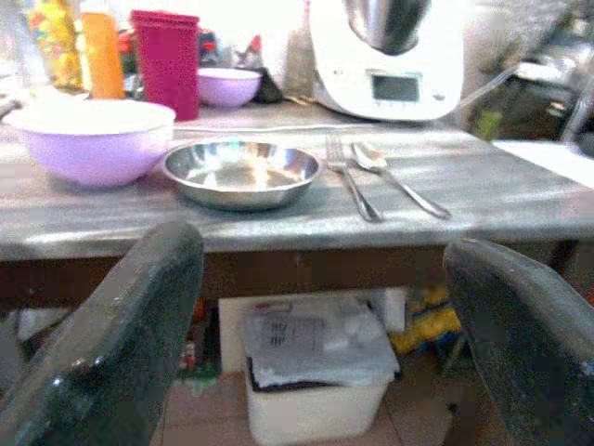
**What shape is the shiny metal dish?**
The shiny metal dish is round and shallow.

**Less than 0.2 meters from the camera: is that where the steel bowl located at 240,174 is?**
no

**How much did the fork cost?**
Can't tell from the photo

**How far apart are pixel 116,45 and the steel bowl located at 240,174 in real space, point to point? Report lengths in metres.**
0.383

**What depth does the camera see pixel 169,219 at? Report lengths in metres.**
0.323

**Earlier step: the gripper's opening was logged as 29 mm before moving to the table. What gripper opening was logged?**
29 mm

**farther from camera: pixel 298,151 than pixel 258,106?**
no

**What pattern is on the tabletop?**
Grey wood-grain streaks

